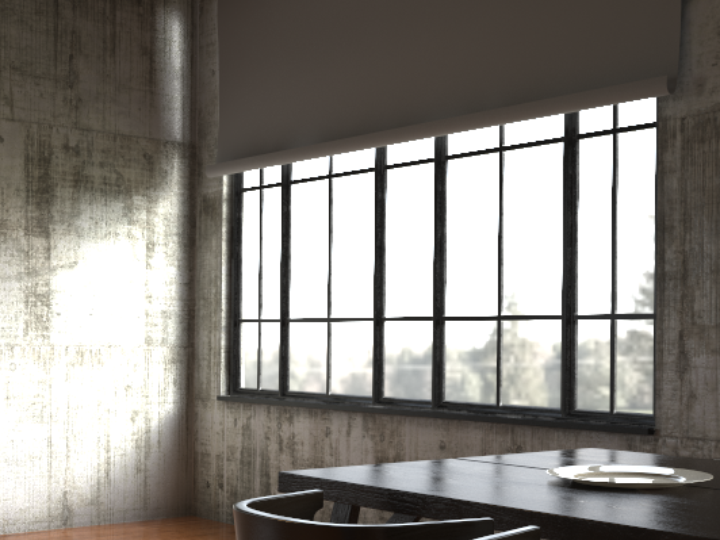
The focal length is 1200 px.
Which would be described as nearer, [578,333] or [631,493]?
[631,493]

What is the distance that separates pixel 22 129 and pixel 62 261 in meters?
1.02

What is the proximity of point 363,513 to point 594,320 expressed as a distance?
234 cm

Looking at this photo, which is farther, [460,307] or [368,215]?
[368,215]

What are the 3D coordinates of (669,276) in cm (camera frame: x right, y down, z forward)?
(162, 4, 622)

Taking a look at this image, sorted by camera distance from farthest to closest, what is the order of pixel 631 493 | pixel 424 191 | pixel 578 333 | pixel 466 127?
pixel 424 191, pixel 466 127, pixel 578 333, pixel 631 493

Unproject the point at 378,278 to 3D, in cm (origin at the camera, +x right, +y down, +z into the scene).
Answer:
(13, 6, 821)

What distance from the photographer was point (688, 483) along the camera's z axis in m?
3.73

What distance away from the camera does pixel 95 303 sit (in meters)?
9.37

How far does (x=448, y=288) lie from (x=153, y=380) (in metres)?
3.05

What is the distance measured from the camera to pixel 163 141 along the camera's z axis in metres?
9.80

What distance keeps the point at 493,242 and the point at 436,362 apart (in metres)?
0.88

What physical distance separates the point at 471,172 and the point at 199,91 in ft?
10.7

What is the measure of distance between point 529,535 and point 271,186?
665 cm

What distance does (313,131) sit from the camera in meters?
8.67

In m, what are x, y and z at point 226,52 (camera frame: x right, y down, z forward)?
(-1.05, -1.72, 9.64)

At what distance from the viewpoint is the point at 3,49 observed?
9.01 m

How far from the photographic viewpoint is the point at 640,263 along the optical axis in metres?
6.50

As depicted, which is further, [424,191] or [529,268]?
[424,191]

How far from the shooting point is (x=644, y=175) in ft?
21.4

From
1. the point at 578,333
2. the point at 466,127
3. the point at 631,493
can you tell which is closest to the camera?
the point at 631,493

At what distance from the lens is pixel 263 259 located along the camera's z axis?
9361 millimetres

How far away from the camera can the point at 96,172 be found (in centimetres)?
943
